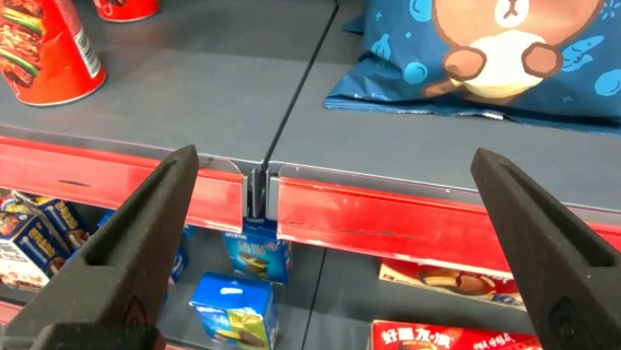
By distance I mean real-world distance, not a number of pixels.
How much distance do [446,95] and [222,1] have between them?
29.9cm

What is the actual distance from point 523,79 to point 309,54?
6.62 inches

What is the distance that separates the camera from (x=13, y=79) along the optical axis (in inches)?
10.01

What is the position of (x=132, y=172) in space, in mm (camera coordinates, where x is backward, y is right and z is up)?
(-234, -117, 2)

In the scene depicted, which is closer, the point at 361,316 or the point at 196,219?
the point at 196,219

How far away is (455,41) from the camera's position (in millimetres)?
197

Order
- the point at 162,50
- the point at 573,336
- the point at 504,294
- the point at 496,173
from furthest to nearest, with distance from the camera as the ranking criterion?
the point at 504,294 > the point at 162,50 > the point at 496,173 > the point at 573,336

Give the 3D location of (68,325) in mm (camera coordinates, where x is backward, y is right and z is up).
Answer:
(-59, -40, -25)

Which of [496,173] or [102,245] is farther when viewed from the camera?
[496,173]

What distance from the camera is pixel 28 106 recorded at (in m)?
0.27

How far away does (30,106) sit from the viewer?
272 millimetres

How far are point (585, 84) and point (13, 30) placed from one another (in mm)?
351

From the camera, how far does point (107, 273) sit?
0.07 m

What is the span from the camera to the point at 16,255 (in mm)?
516

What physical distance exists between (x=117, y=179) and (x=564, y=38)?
0.28 m

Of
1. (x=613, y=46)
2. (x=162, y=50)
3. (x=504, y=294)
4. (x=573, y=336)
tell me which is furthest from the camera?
(x=504, y=294)

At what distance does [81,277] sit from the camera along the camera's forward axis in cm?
7.0

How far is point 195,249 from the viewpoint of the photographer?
59.5 centimetres

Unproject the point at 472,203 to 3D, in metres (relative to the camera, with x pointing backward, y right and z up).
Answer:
(-0.193, 0.088, -0.016)

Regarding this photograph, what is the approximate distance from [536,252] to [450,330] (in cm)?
39.3

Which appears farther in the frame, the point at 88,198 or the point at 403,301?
the point at 403,301

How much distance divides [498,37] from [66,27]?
27.8 centimetres

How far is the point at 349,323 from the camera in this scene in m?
0.53
